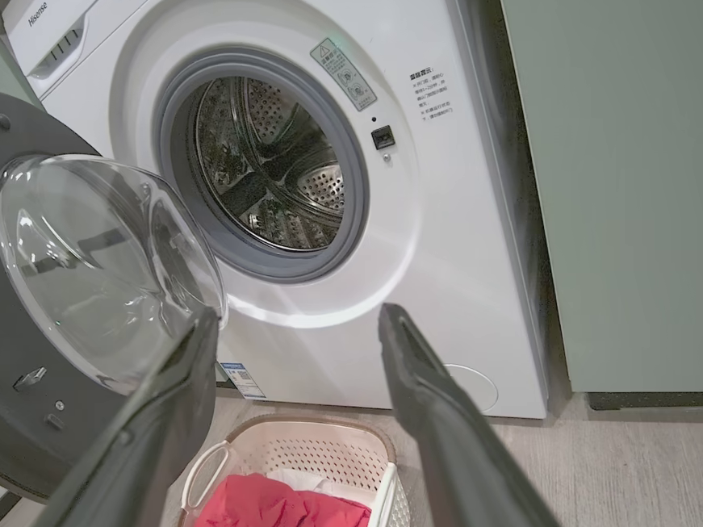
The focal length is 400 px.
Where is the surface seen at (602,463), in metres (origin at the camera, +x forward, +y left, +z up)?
(0.557, -0.324, -0.260)

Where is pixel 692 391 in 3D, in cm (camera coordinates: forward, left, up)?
(50.9, -39.9, -14.9)

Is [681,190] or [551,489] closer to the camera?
[681,190]

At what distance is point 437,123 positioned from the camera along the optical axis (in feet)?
1.315

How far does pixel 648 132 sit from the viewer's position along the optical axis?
14.43 inches

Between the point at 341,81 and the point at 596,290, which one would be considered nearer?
the point at 341,81

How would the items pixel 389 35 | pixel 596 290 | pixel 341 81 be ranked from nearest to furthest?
pixel 389 35 < pixel 341 81 < pixel 596 290

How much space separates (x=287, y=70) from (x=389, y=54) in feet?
0.383

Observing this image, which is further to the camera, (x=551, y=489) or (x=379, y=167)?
(x=551, y=489)

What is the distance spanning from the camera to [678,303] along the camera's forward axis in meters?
0.450

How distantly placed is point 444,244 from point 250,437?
1.377 feet

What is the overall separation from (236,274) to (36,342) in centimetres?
39.5

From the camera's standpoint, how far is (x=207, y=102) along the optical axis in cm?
54.4

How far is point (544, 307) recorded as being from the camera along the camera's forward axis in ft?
1.810

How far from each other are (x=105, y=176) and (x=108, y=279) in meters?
0.108

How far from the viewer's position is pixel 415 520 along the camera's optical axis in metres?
0.561

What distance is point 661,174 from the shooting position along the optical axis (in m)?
0.383

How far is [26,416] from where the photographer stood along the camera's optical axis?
229mm

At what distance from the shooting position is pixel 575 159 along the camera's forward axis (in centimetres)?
39.4

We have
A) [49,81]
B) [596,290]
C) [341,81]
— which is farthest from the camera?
[49,81]

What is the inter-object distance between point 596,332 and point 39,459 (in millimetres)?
556

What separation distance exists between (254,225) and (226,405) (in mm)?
467

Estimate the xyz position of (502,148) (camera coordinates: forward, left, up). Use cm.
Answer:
(42.5, -15.3, 11.8)
